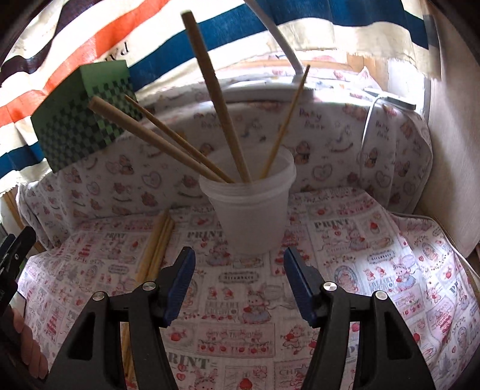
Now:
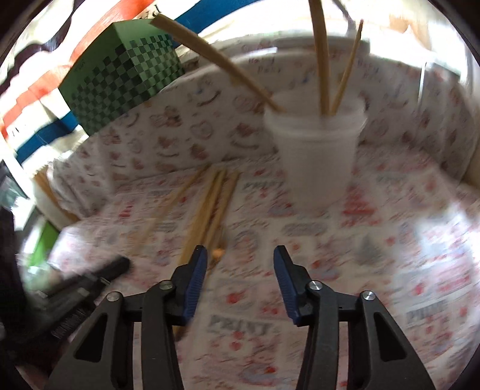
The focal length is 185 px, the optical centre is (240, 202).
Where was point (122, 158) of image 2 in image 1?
[82, 197]
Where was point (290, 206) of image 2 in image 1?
[227, 256]
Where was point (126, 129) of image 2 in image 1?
[86, 171]
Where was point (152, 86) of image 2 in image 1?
[109, 134]
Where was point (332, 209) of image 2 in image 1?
[266, 258]
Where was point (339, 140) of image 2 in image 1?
[262, 201]
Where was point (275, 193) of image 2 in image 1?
[214, 243]
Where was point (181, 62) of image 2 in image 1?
[140, 106]
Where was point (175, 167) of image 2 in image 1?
[129, 212]
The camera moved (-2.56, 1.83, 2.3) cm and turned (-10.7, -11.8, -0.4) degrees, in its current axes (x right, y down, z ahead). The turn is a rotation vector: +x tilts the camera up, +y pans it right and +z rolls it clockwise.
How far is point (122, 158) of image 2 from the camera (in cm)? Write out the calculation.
Same point in image 1: (82, 197)
Lens distortion: too large to triangulate
Estimated depth ≈ 29.7 cm
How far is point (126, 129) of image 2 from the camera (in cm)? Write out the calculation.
Same point in image 1: (86, 171)
Lens distortion: too large to triangulate
Estimated depth ≈ 24.8 cm
